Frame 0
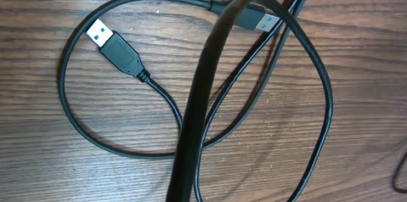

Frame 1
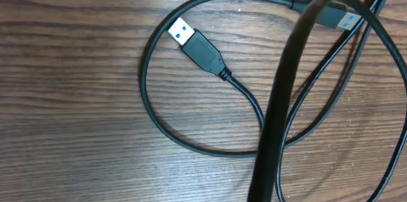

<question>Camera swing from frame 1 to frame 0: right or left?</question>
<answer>Right</answer>
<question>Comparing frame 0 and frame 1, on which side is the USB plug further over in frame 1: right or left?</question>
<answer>Right</answer>
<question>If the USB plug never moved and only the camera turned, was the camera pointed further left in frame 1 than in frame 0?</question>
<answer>Yes</answer>
